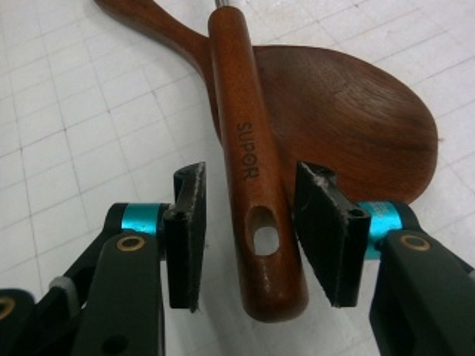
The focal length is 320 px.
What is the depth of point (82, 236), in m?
0.136
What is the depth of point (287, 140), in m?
0.131
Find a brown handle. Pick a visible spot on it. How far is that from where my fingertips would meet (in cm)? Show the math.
Where the fingertips would meet: at (244, 201), depth ≈ 11.2 cm
Brown handle: at (273, 289), depth ≈ 7.8 cm
Ahead = object depth − fingertip depth = 7.8 − 11.2 = -3.4 cm
Right of the fingertips ≈ 0.4 cm
Down from the fingertips ≈ 1.9 cm
Total distance = √(ahead² + right² + down²) = √((-3.4)² + 0.4² + 1.9²) = 3.9 cm
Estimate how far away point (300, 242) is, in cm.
9.0
